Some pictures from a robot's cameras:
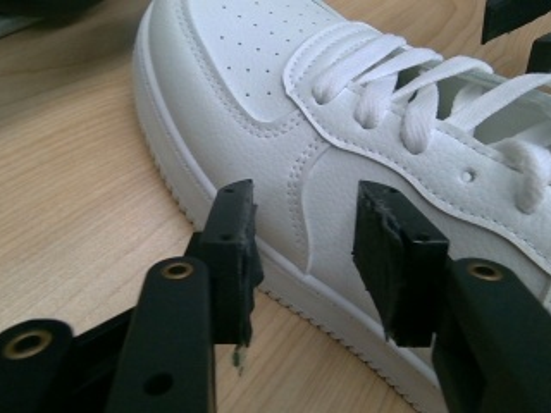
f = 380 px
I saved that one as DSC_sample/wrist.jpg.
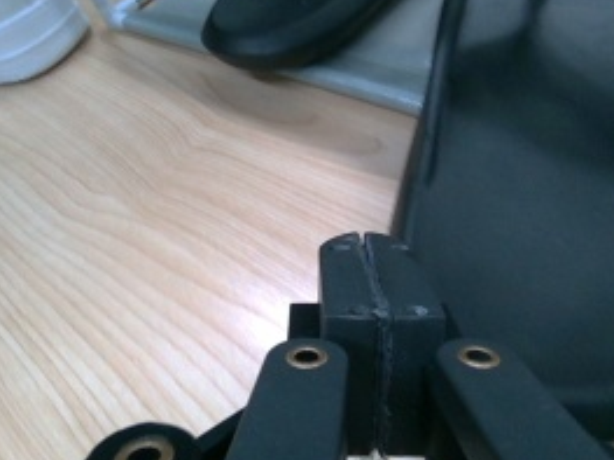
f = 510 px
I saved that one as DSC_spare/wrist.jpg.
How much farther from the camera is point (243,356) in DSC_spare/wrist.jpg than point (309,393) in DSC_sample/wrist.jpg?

1.6 inches

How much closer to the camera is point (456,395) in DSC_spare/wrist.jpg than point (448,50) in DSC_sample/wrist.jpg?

8.5 inches

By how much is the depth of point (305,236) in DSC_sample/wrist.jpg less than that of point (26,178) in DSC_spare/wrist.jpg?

6.8 inches

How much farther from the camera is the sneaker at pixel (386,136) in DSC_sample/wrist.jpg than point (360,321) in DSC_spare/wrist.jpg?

1.4 inches

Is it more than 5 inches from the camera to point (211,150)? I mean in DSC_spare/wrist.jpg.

yes

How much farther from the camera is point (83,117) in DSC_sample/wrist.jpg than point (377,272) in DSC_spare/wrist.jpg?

3.0 inches

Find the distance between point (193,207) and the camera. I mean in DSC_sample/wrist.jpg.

5.7 inches

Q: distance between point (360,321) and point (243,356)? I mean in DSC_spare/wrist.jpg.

4.7 inches

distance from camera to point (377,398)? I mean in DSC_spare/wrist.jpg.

3.0 inches

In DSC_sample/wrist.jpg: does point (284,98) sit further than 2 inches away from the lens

yes

